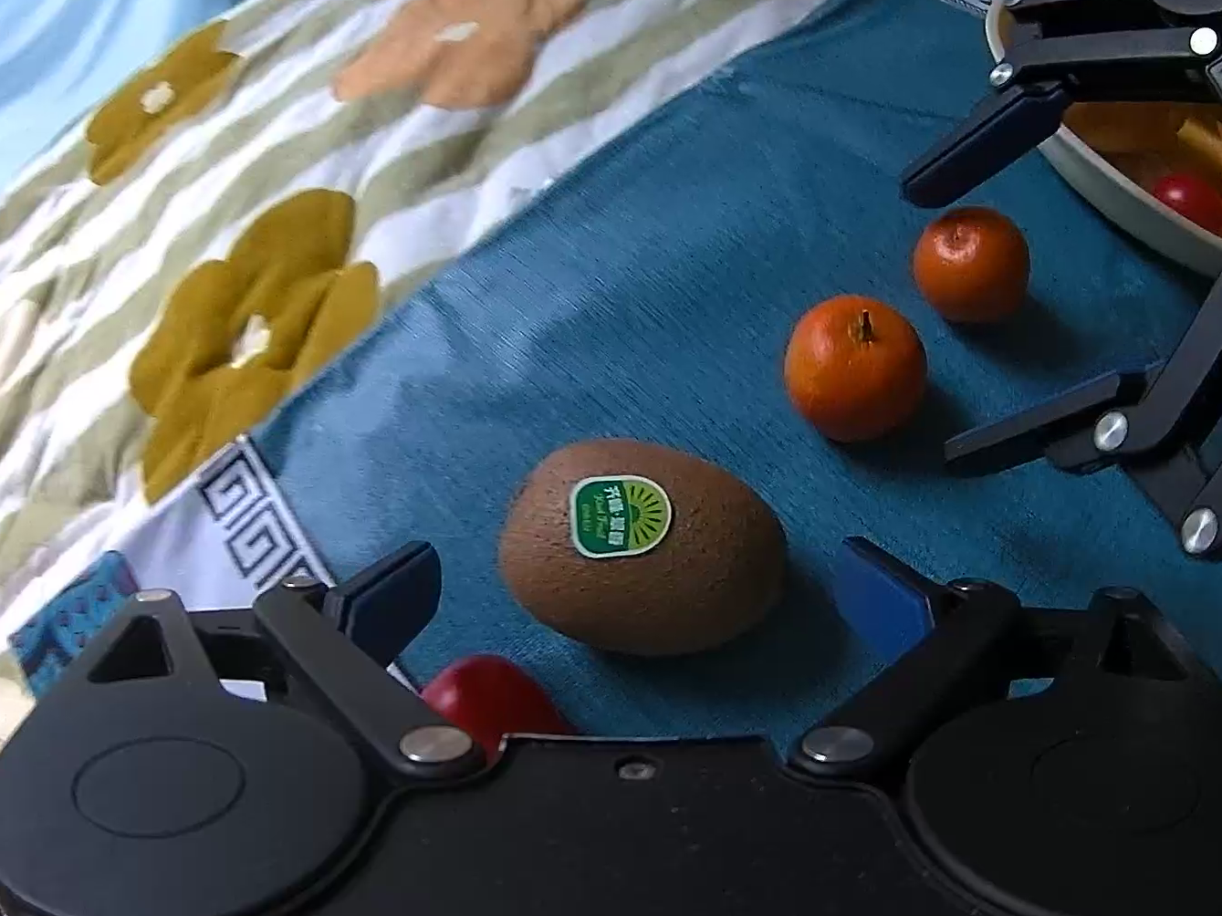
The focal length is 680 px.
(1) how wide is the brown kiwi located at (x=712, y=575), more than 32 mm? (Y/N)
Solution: Y.
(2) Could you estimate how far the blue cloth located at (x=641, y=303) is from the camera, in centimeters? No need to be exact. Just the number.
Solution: 21
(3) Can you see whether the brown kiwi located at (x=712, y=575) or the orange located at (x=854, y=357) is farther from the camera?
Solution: orange
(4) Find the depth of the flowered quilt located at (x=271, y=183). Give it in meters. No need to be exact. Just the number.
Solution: 0.56
